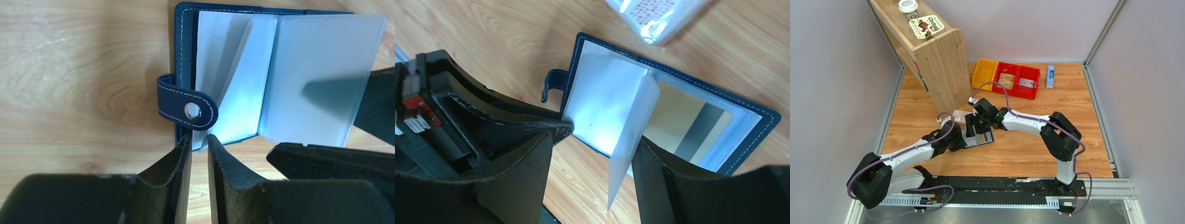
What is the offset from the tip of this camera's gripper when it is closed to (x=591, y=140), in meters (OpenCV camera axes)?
(0.007, 0.011, 0.049)

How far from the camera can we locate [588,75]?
0.590ft

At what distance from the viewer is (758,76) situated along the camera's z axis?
0.130 m

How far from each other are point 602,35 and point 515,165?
0.132 m

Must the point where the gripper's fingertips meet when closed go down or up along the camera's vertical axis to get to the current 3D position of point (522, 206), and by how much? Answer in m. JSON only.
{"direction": "down", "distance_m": 0.023}

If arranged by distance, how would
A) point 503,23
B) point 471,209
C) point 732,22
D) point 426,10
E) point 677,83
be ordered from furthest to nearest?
1. point 426,10
2. point 503,23
3. point 677,83
4. point 732,22
5. point 471,209

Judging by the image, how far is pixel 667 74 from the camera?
6.10 inches

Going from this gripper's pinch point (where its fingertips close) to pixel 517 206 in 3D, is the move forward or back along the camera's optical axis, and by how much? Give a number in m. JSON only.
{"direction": "back", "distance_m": 0.069}

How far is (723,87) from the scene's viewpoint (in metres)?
0.141

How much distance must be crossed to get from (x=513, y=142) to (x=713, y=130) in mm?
155

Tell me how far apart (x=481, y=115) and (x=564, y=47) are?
0.105 meters

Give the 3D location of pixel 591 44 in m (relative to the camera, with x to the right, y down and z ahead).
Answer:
(0.001, -0.058, 0.175)

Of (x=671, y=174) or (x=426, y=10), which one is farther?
(x=426, y=10)

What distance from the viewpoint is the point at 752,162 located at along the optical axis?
146mm

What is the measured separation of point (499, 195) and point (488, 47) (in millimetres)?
228

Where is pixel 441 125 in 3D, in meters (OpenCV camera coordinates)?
(-0.079, 0.008, 0.105)

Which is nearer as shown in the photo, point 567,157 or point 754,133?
point 754,133

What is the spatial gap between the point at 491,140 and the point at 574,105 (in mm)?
79

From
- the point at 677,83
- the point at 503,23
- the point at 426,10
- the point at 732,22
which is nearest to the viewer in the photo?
the point at 732,22

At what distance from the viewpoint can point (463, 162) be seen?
13.0cm

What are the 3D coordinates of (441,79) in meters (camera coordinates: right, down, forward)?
(-0.081, -0.017, 0.108)

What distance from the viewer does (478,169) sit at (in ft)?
0.256

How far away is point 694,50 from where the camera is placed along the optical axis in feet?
0.466

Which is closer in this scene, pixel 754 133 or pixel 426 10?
pixel 754 133

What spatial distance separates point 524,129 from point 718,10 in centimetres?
16.0

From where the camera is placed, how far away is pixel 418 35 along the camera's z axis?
30.9 centimetres

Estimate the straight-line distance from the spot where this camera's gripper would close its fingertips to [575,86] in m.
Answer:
0.058
